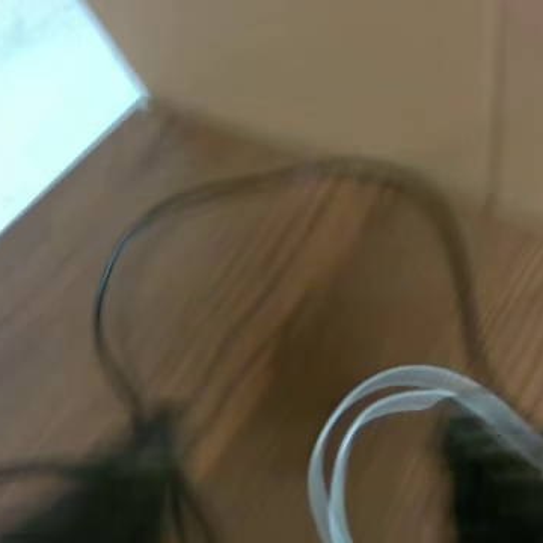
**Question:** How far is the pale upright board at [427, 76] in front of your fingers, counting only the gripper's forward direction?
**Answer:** 23.6 cm.

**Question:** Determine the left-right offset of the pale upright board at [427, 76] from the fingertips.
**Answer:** Right by 7.3 cm.

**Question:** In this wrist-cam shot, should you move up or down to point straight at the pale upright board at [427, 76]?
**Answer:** Up.

